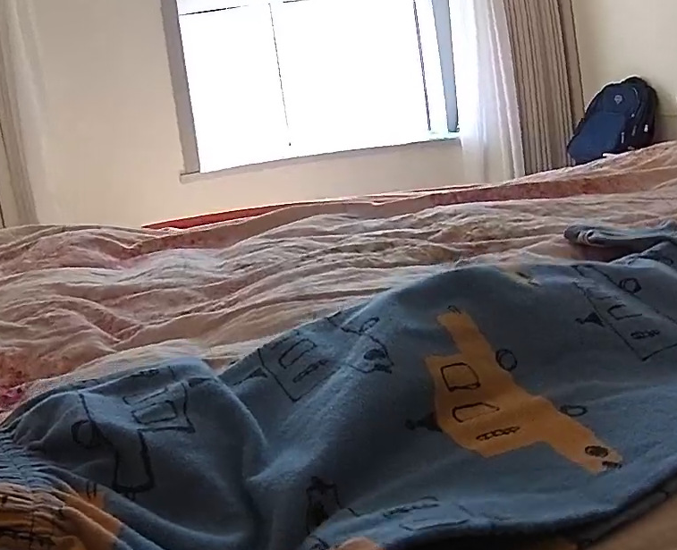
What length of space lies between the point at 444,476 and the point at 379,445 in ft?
0.08

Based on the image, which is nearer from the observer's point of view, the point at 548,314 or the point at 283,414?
the point at 283,414

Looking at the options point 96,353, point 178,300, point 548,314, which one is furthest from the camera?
point 178,300

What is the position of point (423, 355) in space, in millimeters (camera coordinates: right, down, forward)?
(31, 29, 241)

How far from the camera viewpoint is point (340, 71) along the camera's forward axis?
3502 millimetres

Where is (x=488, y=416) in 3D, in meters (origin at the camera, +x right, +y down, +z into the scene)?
(0.053, 0.048, 0.226)

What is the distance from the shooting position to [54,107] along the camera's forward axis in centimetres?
253.2

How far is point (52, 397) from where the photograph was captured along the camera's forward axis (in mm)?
217

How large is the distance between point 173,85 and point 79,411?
2.69 metres

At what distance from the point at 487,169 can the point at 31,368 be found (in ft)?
9.18

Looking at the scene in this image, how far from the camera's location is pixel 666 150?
90.9cm

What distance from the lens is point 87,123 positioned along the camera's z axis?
2.59 m

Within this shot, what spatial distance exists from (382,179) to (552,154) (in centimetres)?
79.8

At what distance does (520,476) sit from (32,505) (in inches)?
5.67

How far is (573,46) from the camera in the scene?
290.3 centimetres

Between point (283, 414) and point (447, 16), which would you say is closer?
point (283, 414)

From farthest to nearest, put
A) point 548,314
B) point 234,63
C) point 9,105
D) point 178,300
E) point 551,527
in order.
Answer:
point 234,63
point 9,105
point 178,300
point 548,314
point 551,527

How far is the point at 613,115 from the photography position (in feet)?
8.15

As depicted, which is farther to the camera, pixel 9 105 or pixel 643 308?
pixel 9 105

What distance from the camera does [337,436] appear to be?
0.20 m

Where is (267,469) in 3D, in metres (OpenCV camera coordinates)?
(-0.022, 0.060, 0.199)

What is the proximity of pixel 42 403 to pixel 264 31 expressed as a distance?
3.43 meters

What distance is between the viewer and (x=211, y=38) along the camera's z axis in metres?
3.27
